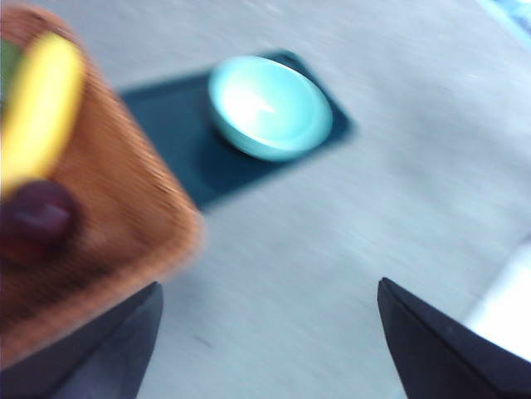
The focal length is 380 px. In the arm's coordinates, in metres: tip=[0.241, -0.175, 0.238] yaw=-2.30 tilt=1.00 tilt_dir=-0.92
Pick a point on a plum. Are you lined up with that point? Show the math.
Plum: at (36, 219)
Going straight down, the gripper lands at: (196, 393)
Offset right in the picture ≈ -0.125 m
Offset up in the picture ≈ 0.088 m
Picture right, in the arm's axes = (cos(yaw), sin(yaw)) = (cos(-2.30), sin(-2.30)) = (-0.666, -0.746)
Picture up, in the arm's axes = (-sin(yaw), cos(yaw)) = (0.746, -0.666)
Move = offset right × picture right + offset up × picture up = -0.125 × (-0.666, -0.746) + 0.088 × (0.746, -0.666) = (0.149, 0.035) m
Target = tip + move = (0.241, -0.175) + (0.149, 0.035) = (0.390, -0.140) m
Length of the move = √(0.149² + 0.035²) = 0.153 m
Lined up (within 0.02 m)? 0.153 ≥ 0.02, so no
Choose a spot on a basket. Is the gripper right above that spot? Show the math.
Basket: at (100, 241)
Going straight down, the gripper lands at: (196, 393)
Offset right in the picture ≈ -0.094 m
Offset up in the picture ≈ 0.109 m
Picture right, in the arm's axes = (cos(yaw), sin(yaw)) = (cos(-2.30), sin(-2.30)) = (-0.666, -0.746)
Picture up, in the arm's axes = (-sin(yaw), cos(yaw)) = (0.746, -0.666)
Move = offset right × picture right + offset up × picture up = -0.094 × (-0.666, -0.746) + 0.109 × (0.746, -0.666) = (0.144, -0.002) m
Target = tip + move = (0.241, -0.175) + (0.144, -0.002) = (0.385, -0.177) m
Length of the move = √(0.144² + (-0.002)²) = 0.144 m
Lined up (within 0.02 m)? 0.144 ≥ 0.02, so no
